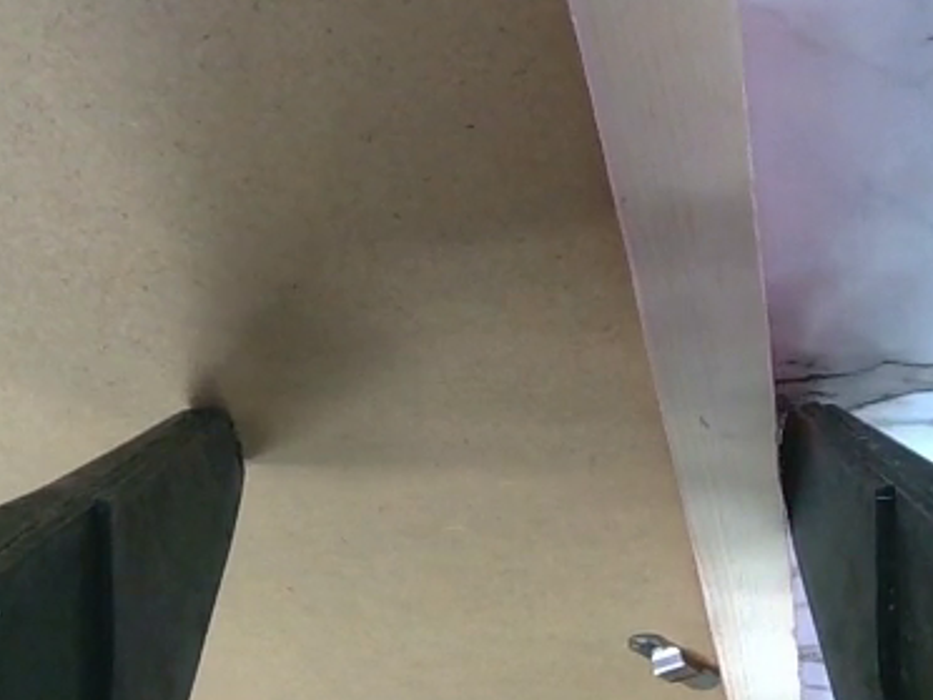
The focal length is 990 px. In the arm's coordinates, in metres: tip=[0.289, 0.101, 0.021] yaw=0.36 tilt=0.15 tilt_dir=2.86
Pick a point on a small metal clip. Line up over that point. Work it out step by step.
Small metal clip: pixel (683, 668)
Spot straight below the gripper: (510, 414)
Error right in the image ~ 0.033 m
Error up in the image ~ -0.079 m
Image right, in the arm's axes = (cos(yaw), sin(yaw)) = (cos(0.36), sin(0.36)) = (0.936, 0.352)
Image up, in the arm's axes = (-sin(yaw), cos(yaw)) = (-0.352, 0.936)
Move = error right * image right + error up * image up = 0.033 * (0.936, 0.352) + (-0.079) * (-0.352, 0.936) = (0.059, -0.062) m
Goal = tip + move = (0.289, 0.101) + (0.059, -0.062) = (0.348, 0.039) m
Length of the move = sqrt(0.059**2 + (-0.062)**2) = 0.086 m
Already lined up (within 0.02 m)? 0.086 >= 0.02, so no
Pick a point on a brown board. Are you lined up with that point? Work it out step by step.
Brown board: pixel (159, 68)
Spot straight below the gripper: (510, 414)
Error right in the image ~ -0.039 m
Error up in the image ~ 0.058 m
Image right, in the arm's axes = (cos(yaw), sin(yaw)) = (cos(0.36), sin(0.36)) = (0.936, 0.352)
Image up, in the arm's axes = (-sin(yaw), cos(yaw)) = (-0.352, 0.936)
Move = error right * image right + error up * image up = -0.039 * (0.936, 0.352) + 0.058 * (-0.352, 0.936) = (-0.057, 0.041) m
Goal = tip + move = (0.289, 0.101) + (-0.057, 0.041) = (0.232, 0.142) m
Length of the move = sqrt((-0.057)**2 + 0.041**2) = 0.070 m
Lined up (within 0.02 m)? 0.070 >= 0.02, so no
